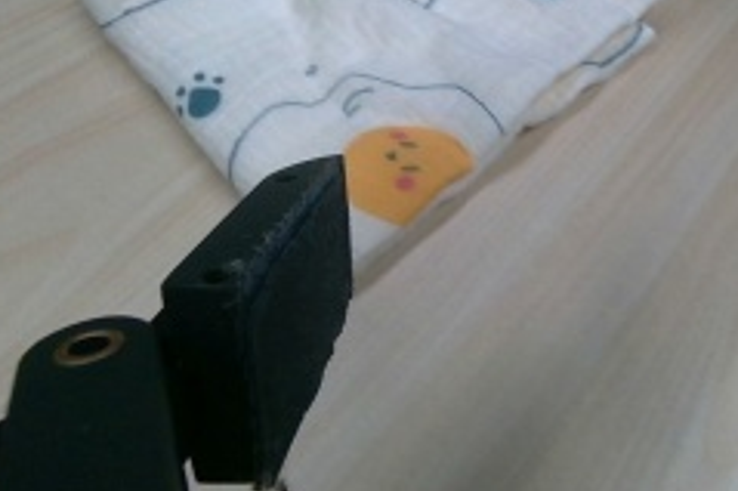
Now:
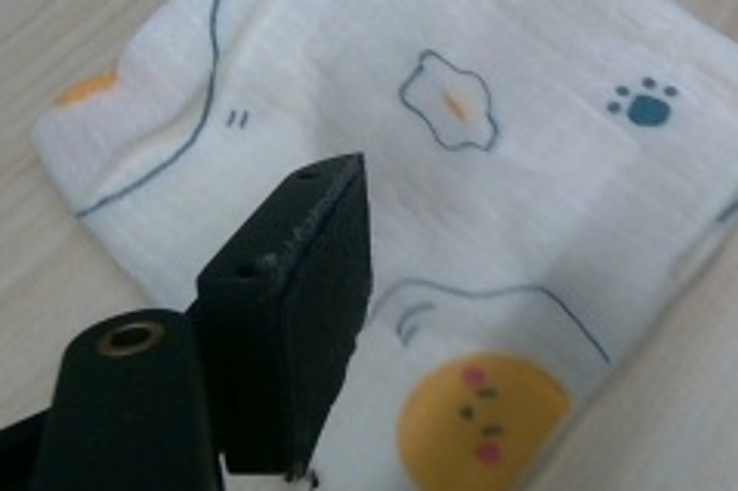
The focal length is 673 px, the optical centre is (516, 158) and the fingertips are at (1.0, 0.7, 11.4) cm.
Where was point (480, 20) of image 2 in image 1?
out of view
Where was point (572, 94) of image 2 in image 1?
out of view
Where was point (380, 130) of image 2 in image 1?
out of view
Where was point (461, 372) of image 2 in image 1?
[390, 132]
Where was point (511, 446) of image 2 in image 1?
[424, 180]
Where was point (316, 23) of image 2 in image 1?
out of view
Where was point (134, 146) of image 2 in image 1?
out of view
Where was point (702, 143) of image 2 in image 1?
[585, 9]
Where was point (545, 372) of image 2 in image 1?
[454, 139]
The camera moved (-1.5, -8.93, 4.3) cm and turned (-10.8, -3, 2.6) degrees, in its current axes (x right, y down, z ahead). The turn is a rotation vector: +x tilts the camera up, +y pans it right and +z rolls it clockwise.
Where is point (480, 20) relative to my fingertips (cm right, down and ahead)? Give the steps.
In image 1: out of view, so can't triangulate
Depth ~ 18.5 cm
Right of the camera = (x - centre x) * depth / focal length = (480 - 516) * 18.5 / 673 = -1.0 cm
Down from the camera = (y - centre y) * depth / focal length = (20 - 158) * 18.5 / 673 = -3.8 cm
Offset = (right, down, depth) - fingertips = (-1.0, -3.8, 18.5) - (1.0, 0.7, 11.4) = (-2.0, -4.5, 7.1) cm
If I closed now, would that point be between the fingertips? no
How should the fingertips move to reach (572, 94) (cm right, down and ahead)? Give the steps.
In image 1: out of view, so can't triangulate
Depth ~ 17.6 cm
Right of the camera = (x - centre x) * depth / focal length = (572 - 516) * 17.6 / 673 = 1.5 cm
Down from the camera = (y - centre y) * depth / focal length = (94 - 158) * 17.6 / 673 = -1.7 cm
Offset = (right, down, depth) - fingertips = (1.5, -1.7, 17.6) - (1.0, 0.7, 11.4) = (0.5, -2.4, 6.2) cm
If I closed now, would that point be between the fingertips? no
